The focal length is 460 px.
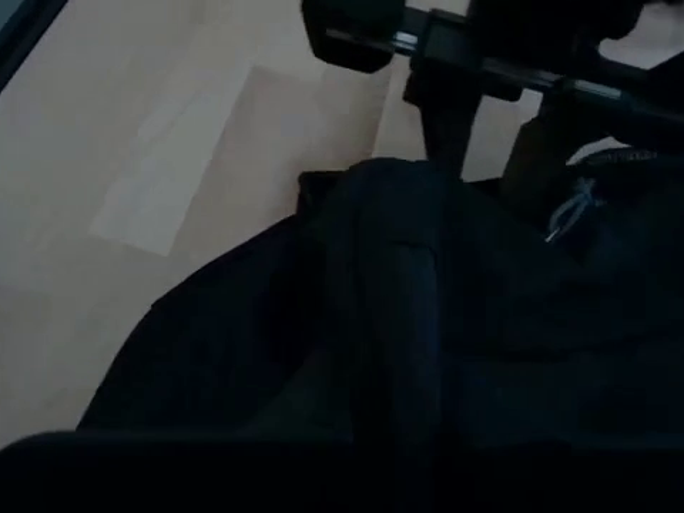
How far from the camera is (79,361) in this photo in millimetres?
200

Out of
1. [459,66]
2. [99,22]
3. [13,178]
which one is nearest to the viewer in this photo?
[459,66]

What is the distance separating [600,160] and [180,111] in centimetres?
22.0

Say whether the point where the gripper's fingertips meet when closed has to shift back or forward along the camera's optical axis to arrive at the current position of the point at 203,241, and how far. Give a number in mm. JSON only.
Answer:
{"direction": "forward", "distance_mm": 125}

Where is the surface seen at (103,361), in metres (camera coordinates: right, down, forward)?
(-0.107, 0.047, 0.203)

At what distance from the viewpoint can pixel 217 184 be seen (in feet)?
0.813

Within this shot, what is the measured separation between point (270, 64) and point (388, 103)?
0.255ft

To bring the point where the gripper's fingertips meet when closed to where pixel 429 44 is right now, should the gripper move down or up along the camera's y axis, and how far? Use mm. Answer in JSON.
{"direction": "up", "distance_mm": 104}

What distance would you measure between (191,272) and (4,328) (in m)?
0.084

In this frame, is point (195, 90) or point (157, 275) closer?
point (157, 275)

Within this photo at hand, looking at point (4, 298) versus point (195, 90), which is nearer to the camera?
point (4, 298)

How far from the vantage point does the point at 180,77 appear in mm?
269

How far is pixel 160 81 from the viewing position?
26.5cm

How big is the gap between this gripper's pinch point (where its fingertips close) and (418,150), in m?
0.198

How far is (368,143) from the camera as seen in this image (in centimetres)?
27.9

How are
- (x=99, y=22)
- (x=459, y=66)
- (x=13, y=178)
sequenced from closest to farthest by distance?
(x=459, y=66), (x=13, y=178), (x=99, y=22)

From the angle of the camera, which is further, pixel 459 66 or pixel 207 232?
pixel 207 232

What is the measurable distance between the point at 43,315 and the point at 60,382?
32 millimetres

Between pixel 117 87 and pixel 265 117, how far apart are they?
8.5cm

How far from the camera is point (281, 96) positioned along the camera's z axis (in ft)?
0.917

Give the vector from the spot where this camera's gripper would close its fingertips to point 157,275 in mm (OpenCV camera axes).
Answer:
(-97, -10, 113)

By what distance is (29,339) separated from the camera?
7.84 inches

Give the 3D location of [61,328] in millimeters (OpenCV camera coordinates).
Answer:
(-127, 32, 204)

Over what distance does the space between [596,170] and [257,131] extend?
177mm

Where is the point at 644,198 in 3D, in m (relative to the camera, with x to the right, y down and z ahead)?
(0.144, -0.028, 0.224)

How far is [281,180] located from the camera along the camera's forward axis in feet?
0.844

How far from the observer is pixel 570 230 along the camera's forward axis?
0.223m
